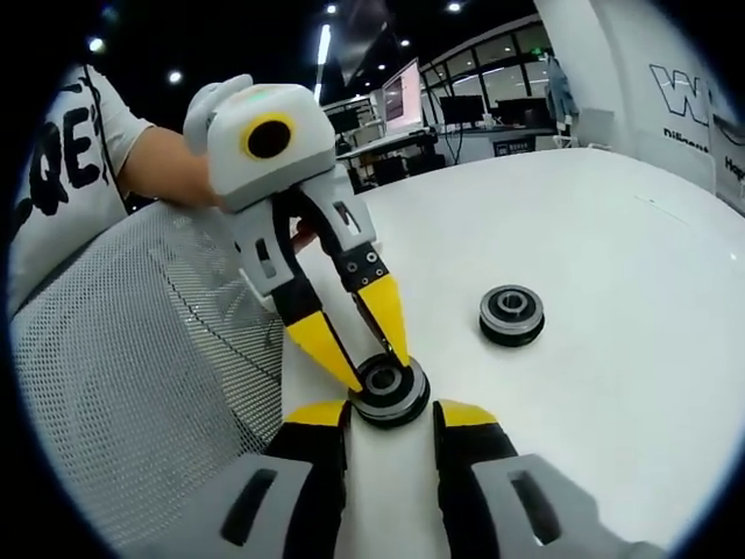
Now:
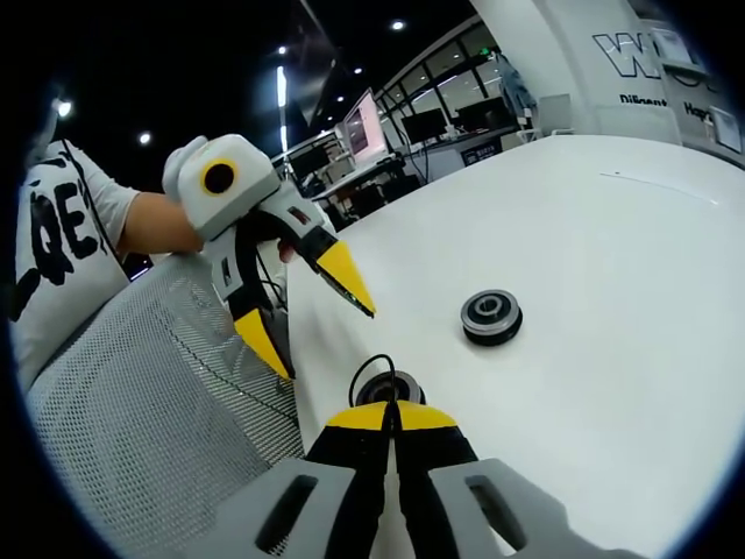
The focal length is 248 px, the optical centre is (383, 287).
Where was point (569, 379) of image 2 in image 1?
[579, 399]
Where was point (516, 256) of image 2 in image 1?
[542, 258]
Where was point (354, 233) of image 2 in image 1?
[372, 200]
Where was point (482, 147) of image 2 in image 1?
[516, 142]
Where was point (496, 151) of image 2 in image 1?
[529, 149]
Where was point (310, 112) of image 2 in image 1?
[349, 73]
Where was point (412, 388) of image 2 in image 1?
[416, 374]
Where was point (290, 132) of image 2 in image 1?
[325, 90]
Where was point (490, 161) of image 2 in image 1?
[524, 157]
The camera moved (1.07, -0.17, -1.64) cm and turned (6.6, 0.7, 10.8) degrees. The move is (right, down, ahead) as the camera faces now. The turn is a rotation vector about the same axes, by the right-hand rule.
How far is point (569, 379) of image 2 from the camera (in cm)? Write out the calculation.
Same point in image 1: (579, 399)
Lens distortion: too large to triangulate
Estimated depth ≈ 10.4 cm
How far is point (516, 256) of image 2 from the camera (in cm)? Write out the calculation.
Same point in image 1: (542, 258)
Lens distortion: too large to triangulate
Estimated depth ≈ 22.0 cm
